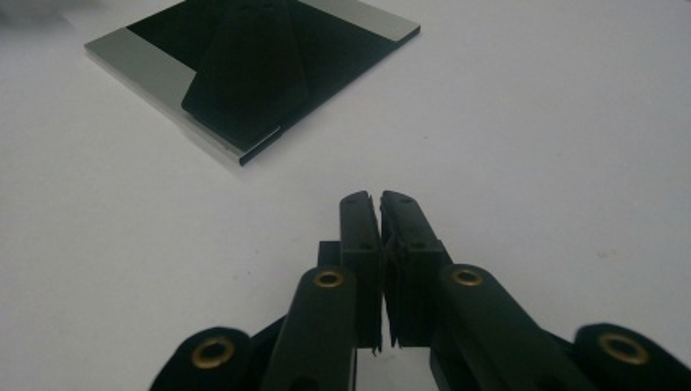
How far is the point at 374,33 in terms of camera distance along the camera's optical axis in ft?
0.797

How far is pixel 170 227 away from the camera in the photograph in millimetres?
154

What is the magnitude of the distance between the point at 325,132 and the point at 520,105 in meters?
0.113

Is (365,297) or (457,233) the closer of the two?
(365,297)

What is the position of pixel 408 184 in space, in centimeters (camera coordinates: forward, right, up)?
(16.8, 3.0, 0.5)

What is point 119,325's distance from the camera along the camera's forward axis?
12.9 centimetres

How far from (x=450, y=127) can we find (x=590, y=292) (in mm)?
99

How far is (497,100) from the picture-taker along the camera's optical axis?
203 millimetres

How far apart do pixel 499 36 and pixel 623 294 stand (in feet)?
0.597

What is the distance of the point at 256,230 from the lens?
15.3 centimetres

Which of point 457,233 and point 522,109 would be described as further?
point 522,109

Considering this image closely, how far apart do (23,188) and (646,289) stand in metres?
0.275

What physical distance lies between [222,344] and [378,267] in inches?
1.31

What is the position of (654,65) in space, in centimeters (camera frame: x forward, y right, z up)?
(22.1, 19.4, 8.1)

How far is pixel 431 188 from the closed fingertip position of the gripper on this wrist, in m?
0.064

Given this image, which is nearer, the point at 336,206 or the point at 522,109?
the point at 336,206

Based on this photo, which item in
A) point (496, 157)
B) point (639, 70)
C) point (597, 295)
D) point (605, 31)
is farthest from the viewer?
point (605, 31)

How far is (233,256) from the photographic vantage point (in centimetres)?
14.6

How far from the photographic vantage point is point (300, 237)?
151 mm

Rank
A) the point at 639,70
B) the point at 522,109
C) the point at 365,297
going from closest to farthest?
the point at 365,297, the point at 522,109, the point at 639,70

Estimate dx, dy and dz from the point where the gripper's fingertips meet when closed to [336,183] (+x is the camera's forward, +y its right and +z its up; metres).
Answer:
(0.056, -0.013, 0.012)

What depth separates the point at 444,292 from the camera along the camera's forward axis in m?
0.066

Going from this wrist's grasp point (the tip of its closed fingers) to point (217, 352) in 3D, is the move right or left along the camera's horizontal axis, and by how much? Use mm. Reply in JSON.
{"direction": "left", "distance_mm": 29}

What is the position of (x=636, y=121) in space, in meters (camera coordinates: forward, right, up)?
(0.193, 0.160, 0.041)

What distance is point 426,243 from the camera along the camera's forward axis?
2.98 inches

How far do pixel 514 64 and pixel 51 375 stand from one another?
0.273 meters

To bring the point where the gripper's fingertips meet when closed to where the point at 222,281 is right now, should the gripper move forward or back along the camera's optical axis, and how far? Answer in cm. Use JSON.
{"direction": "forward", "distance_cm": 2.7}
